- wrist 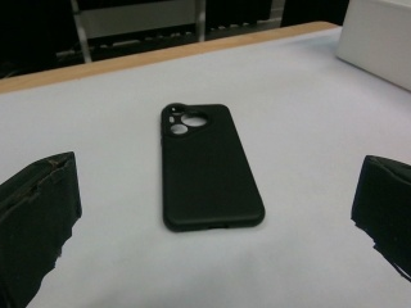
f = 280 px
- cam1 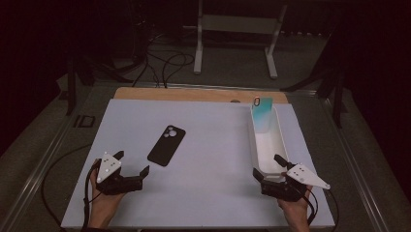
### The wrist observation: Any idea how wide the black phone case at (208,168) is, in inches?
2.9

